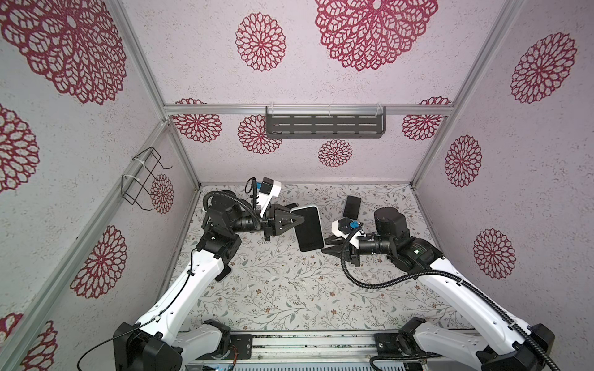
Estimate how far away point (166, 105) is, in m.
0.93
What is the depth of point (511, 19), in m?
0.71
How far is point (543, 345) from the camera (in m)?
0.41
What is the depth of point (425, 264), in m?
0.49
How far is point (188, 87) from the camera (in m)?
0.88
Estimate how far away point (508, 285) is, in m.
0.74
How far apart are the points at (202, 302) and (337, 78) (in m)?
0.98
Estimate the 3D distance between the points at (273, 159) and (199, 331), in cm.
80.8
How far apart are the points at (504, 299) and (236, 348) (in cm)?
89.4
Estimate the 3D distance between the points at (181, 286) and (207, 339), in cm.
23.4
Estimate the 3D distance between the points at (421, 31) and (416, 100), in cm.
24.6
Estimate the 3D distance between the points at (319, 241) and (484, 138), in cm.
72.2
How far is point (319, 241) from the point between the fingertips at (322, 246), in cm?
3.0
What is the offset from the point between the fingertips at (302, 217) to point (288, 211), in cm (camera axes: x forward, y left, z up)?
-0.6, 3.7, 1.5
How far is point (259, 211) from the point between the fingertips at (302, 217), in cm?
11.4
